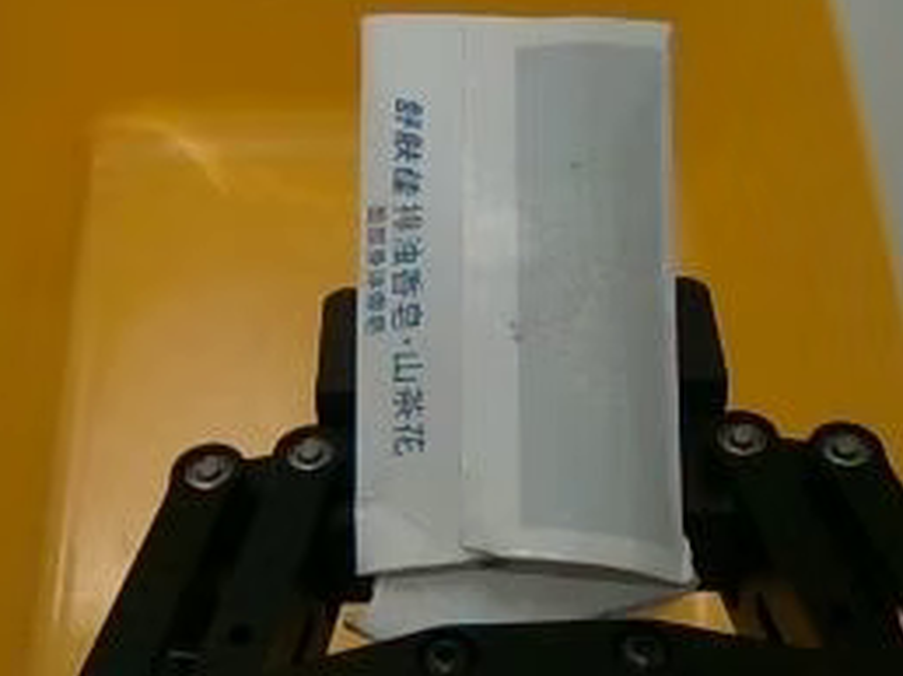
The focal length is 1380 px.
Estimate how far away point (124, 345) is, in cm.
37.3
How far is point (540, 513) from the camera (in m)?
0.146
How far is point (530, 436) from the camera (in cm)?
14.8
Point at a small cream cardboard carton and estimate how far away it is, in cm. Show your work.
Location: (523, 236)
Edge pixels: (525, 19), (525, 569)
Apparent size = 569 - 19 = 550 px
Actual size ≈ 6.1 cm
Depth = focal length · actual size / apparent size = 1380 · 6.1 / 550 = 15.3 cm
